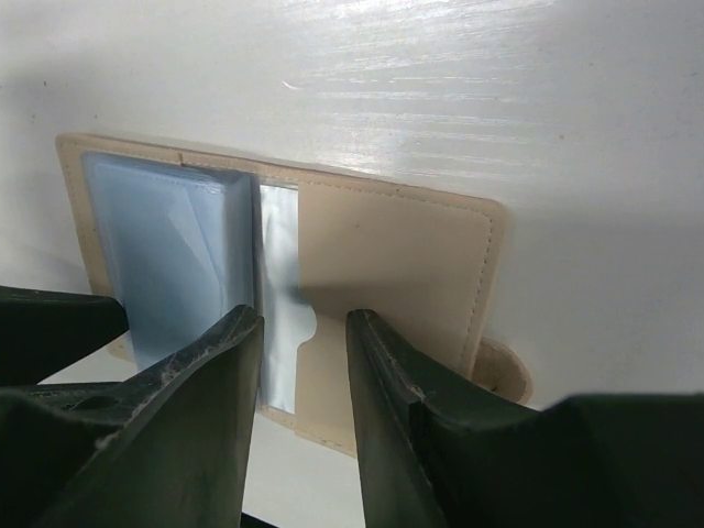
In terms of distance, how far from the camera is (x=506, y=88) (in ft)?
0.374

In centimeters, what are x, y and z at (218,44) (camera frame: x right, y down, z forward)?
(-4.0, -6.5, 13.7)

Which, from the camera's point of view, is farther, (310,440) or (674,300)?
(310,440)

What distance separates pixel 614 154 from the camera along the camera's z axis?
11.2 cm

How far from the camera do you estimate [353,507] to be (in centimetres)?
20.0

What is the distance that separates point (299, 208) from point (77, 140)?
0.099 meters

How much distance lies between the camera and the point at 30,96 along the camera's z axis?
0.176 metres

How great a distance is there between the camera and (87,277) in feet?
0.685

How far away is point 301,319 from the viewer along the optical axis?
0.163 meters

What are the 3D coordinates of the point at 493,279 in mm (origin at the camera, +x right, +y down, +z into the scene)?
(38, 4, 133)

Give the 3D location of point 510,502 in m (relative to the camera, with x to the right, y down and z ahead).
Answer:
(0.015, 0.022, 0.045)

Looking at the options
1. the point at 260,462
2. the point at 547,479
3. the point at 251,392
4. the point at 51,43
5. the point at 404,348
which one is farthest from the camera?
the point at 260,462

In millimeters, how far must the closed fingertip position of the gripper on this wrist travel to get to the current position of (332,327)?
14

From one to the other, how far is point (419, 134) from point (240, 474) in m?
0.098

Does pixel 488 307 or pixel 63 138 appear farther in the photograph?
pixel 63 138

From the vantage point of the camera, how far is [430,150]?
0.415 ft

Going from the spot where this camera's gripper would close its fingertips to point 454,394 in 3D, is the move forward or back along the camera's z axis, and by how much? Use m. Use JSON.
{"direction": "back", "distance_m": 0.067}

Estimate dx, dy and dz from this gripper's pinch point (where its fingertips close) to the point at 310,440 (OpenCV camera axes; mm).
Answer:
(-2, 54, 43)

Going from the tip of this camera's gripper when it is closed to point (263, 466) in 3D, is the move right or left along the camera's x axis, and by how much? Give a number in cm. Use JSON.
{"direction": "left", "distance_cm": 2.5}

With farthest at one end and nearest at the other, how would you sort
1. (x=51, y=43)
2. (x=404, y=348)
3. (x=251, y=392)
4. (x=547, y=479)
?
1. (x=51, y=43)
2. (x=251, y=392)
3. (x=404, y=348)
4. (x=547, y=479)

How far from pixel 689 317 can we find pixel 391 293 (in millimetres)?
74

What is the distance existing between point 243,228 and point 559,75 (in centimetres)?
9.7

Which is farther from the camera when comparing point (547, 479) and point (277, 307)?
point (277, 307)

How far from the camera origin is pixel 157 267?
0.549 feet

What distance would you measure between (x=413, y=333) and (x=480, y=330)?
20mm

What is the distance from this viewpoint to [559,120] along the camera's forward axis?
113mm

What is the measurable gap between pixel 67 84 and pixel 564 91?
16.5 centimetres
